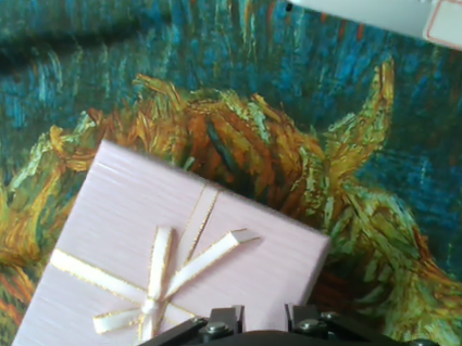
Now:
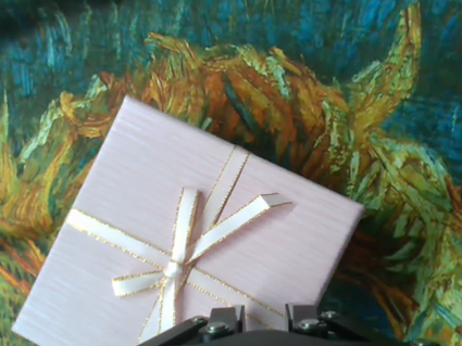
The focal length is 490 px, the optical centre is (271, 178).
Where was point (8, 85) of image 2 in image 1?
[0, 116]
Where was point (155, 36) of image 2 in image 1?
[143, 77]
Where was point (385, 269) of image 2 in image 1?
[355, 311]
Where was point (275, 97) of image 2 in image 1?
[255, 140]
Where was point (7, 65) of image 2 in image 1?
[0, 98]
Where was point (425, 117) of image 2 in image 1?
[396, 169]
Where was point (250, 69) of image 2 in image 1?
[232, 114]
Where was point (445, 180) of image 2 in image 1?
[413, 230]
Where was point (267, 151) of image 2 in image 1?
[247, 191]
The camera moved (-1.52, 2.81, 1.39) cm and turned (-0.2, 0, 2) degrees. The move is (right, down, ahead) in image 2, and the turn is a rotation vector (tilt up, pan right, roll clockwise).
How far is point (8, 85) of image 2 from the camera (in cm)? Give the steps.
In image 1: (0, 116)
Lens distortion: small
Corrected for the turn = (0, 116) rotated by (0.2, 0, -2) degrees = (-2, 124)
Shift in y = 124 - 85 = 39 px
Pixels from centre = 124 - 178 = -54 px
Depth = (focal length * move down - pixels from centre * move ahead) / shift = (490 * 2.81 - (-54) * 1.39) / 39 = (1376.9 - (-75.06)) / 39 = 1451.96 / 39 = 37.2 cm
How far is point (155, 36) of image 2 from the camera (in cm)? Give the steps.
In image 1: (143, 77)
Lens distortion: small
Corrected for the turn = (143, 77) rotated by (0.2, 0, -2) degrees = (139, 80)
Shift in y = 80 - 36 = 44 px
Pixels from centre = 80 - 178 = -98 px
Depth = (focal length * move down - pixels from centre * move ahead) / shift = (490 * 2.81 - (-98) * 1.39) / 44 = (1376.9 - (-136.22)) / 44 = 1513.12 / 44 = 34.4 cm
